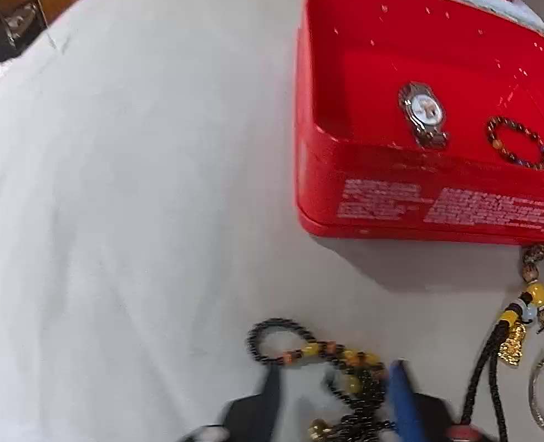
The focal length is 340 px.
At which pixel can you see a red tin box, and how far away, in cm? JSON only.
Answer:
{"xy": [447, 214], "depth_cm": 15.1}

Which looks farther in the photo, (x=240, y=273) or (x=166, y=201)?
(x=166, y=201)

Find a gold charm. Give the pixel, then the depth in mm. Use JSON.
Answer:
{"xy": [511, 348], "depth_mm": 135}

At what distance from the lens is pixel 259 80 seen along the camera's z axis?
24.8 centimetres

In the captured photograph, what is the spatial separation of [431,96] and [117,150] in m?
0.217

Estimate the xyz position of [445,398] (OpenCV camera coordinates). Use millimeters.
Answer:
(79, 81, 126)

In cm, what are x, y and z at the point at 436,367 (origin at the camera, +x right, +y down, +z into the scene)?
(7.6, 6.8, 13.5)

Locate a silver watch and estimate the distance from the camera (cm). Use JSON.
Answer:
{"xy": [423, 113], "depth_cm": 20.9}

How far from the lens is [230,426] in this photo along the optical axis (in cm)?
7.6

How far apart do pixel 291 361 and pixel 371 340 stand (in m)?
0.039

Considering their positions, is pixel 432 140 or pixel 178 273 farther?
pixel 432 140

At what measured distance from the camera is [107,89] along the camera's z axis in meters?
0.253

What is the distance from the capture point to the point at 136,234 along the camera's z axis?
0.577 feet

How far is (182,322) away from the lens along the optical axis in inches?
5.90

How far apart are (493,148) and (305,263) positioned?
7.07 inches

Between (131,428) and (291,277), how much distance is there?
0.106m

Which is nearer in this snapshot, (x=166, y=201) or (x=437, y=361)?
(x=437, y=361)

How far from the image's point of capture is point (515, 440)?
4.30 inches

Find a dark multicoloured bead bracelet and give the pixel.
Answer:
(517, 142)

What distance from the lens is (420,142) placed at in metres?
0.210

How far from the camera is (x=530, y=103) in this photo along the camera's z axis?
26.2cm
